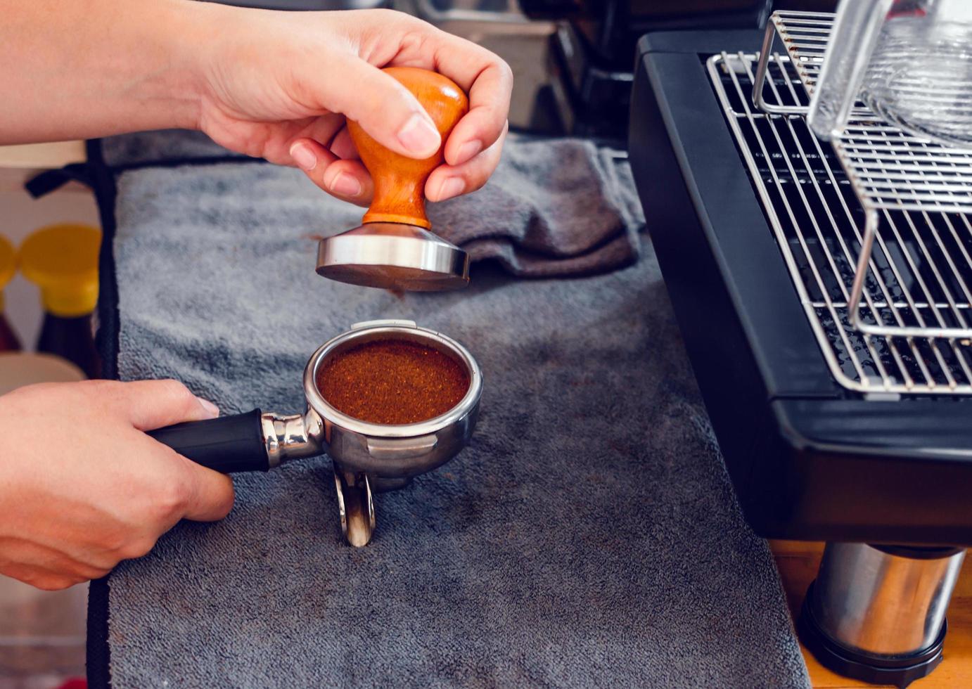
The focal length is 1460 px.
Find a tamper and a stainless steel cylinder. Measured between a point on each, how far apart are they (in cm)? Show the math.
Tamper: at (401, 207), depth ~ 60.1 cm
Stainless steel cylinder: at (883, 597), depth ~ 55.3 cm
Offset in the image plane ~ 24.1 cm
Depth offset = 60.1 - 55.3 = 4.8 cm
Distance = sqrt(offset in the image plane**2 + depth offset**2) = sqrt(24.1**2 + 4.8**2) = 24.6 cm
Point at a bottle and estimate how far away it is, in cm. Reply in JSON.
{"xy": [66, 290], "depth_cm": 92.7}
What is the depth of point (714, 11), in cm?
84.7
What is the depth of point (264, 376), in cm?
67.3
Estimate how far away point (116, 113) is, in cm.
69.7
